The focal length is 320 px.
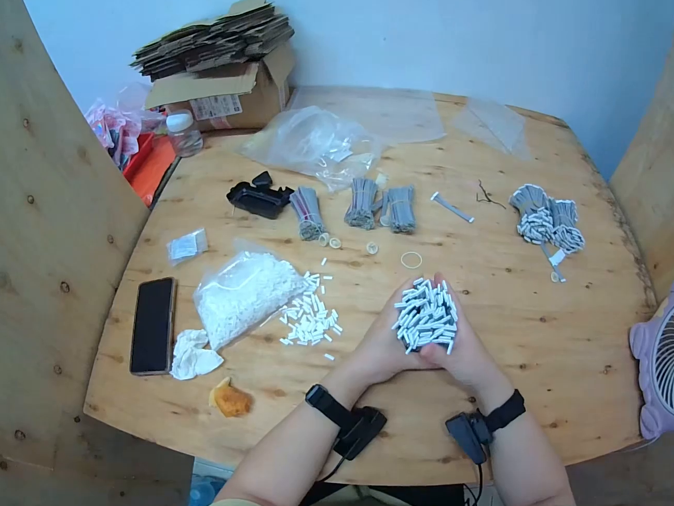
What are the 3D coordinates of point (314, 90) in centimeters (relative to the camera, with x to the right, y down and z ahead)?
(-5.9, -45.8, 81.3)

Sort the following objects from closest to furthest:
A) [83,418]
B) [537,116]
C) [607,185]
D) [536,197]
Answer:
1. [83,418]
2. [536,197]
3. [607,185]
4. [537,116]

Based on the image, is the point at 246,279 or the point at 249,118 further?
the point at 249,118

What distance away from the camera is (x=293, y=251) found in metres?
0.514

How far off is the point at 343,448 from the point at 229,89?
0.659 m

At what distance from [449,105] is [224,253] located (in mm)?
694

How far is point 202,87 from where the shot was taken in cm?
56.8

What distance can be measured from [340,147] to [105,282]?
0.517m

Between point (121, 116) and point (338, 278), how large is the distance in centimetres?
68.0

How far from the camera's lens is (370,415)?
0.335 meters

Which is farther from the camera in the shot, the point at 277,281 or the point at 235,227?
the point at 235,227

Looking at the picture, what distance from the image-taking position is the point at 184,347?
0.406 meters

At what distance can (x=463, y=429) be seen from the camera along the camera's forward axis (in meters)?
0.310

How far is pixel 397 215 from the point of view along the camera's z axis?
1.671 ft

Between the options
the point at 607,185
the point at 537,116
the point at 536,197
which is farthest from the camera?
the point at 537,116

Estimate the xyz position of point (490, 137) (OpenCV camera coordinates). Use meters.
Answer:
(0.380, -0.288, 0.691)

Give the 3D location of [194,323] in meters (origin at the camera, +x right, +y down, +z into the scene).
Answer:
(-0.225, 0.109, 0.462)

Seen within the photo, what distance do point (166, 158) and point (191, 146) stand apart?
68mm

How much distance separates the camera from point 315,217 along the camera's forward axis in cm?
51.1

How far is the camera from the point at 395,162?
62.5 centimetres

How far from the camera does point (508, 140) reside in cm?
69.2

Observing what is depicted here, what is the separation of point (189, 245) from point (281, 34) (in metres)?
0.513

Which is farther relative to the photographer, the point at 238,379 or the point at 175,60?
the point at 175,60
